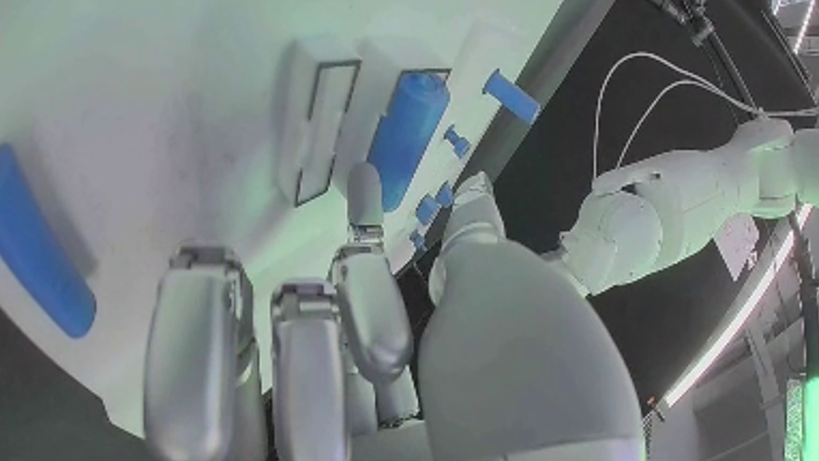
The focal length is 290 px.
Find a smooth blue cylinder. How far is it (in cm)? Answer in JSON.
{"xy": [421, 99], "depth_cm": 10.8}
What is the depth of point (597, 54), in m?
0.527
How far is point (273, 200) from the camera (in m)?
0.121
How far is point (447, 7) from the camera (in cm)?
12.1
